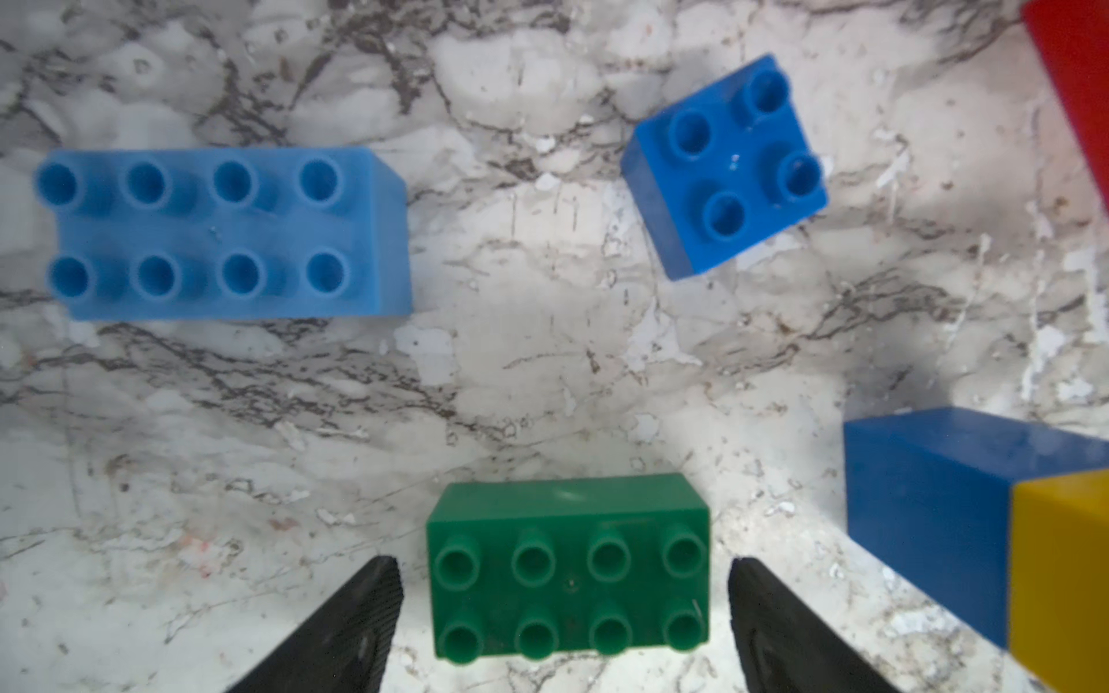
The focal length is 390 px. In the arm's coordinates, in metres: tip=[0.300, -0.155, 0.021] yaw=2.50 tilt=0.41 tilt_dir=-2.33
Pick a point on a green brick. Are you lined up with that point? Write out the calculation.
Green brick: pixel (567, 567)
Spot straight below the gripper: (559, 573)
Offset right in the image ≈ 0.001 m
Offset up in the image ≈ 0.007 m
Image right, in the arm's axes = (cos(yaw), sin(yaw)) = (cos(2.50), sin(2.50)) = (-0.801, 0.598)
Image up, in the arm's axes = (-sin(yaw), cos(yaw)) = (-0.598, -0.801)
Move = offset right × image right + offset up × image up = 0.001 × (-0.801, 0.598) + 0.007 × (-0.598, -0.801) = (-0.005, -0.005) m
Target = tip + move = (0.300, -0.155) + (-0.005, -0.005) = (0.295, -0.160) m
Length of the move = √((-0.005)² + (-0.005)²) = 0.007 m
Lined up (within 0.02 m)? 0.007 < 0.02, so yes
